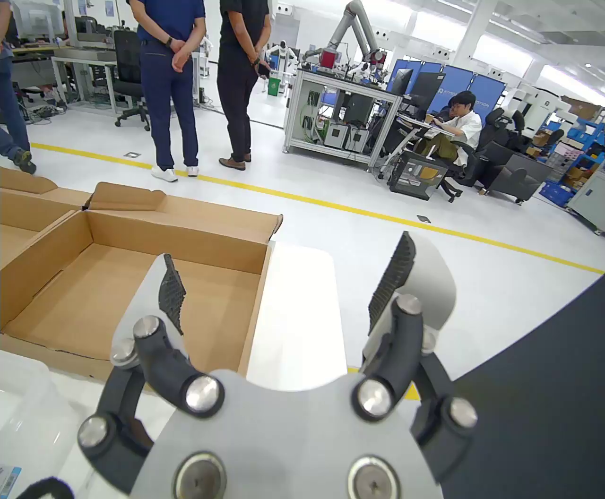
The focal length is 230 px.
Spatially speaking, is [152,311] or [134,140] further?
[134,140]

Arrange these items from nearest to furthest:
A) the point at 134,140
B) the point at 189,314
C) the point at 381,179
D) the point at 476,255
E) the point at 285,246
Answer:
the point at 189,314
the point at 285,246
the point at 476,255
the point at 134,140
the point at 381,179

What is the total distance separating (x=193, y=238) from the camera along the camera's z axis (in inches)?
14.92

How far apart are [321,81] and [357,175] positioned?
1.158 m

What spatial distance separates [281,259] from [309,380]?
22.3cm

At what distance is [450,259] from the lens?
6.041 ft

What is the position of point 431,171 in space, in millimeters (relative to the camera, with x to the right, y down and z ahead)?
(1730, -850, 2615)

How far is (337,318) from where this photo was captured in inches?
14.31

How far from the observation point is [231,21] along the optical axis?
4.878 ft

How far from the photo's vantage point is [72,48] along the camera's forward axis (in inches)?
105.34

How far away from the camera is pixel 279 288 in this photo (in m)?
0.393

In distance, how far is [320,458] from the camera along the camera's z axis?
47 millimetres

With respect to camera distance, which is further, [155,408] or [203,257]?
[203,257]

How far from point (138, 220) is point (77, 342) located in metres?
0.188

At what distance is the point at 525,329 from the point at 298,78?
10.234ft

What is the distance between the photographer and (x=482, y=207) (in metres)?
2.948

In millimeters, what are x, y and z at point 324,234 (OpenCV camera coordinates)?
(278, -63, 1773)

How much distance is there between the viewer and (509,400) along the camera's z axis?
54.6 cm

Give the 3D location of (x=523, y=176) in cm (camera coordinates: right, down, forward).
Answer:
(370.2, -103.5, 319.8)

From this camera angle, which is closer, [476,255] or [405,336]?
[405,336]

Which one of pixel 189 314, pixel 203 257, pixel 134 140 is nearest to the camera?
pixel 189 314

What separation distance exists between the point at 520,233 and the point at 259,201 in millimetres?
3191

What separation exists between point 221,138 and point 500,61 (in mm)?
6526
